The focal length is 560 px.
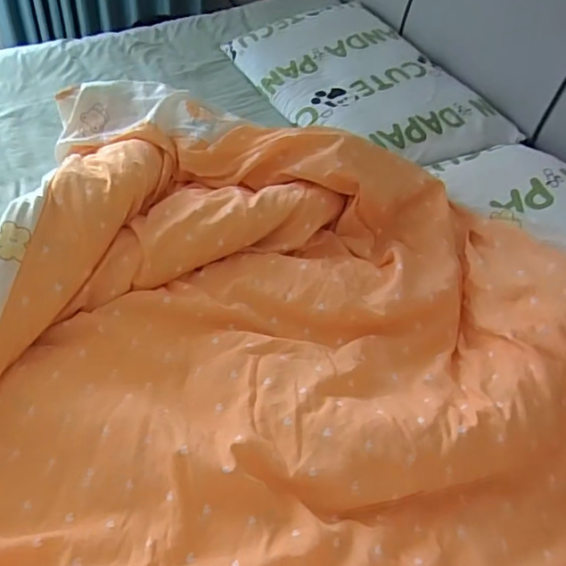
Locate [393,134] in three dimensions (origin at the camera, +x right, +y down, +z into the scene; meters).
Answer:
(0.225, -0.304, 1.148)

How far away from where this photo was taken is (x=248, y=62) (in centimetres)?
135.2

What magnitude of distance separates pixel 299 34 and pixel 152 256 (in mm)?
812

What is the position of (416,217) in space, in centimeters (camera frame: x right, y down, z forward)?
(22.7, -11.1, 95.6)

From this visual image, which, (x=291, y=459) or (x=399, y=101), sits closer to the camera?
(x=291, y=459)

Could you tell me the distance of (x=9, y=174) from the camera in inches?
41.70

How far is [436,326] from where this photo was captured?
854 millimetres

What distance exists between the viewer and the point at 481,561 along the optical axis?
0.658m

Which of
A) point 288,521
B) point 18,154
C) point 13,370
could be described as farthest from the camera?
point 18,154

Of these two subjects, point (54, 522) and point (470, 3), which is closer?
point (54, 522)

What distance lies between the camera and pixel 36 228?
29.36 inches

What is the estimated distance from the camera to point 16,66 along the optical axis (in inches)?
50.20

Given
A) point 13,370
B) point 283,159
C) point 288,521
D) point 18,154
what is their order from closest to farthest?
point 288,521 → point 13,370 → point 283,159 → point 18,154

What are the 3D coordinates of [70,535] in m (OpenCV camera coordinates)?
(-0.234, 0.278, 0.601)

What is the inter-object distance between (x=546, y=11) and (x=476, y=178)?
393 millimetres

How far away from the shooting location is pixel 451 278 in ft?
2.845

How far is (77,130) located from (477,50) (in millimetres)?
889

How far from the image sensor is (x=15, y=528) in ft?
2.061

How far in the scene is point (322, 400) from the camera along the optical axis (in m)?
0.734

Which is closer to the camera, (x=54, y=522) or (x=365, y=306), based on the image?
(x=54, y=522)

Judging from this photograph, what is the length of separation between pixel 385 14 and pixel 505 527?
1235mm

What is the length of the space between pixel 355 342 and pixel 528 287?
0.259m

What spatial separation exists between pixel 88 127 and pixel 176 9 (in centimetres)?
131.8
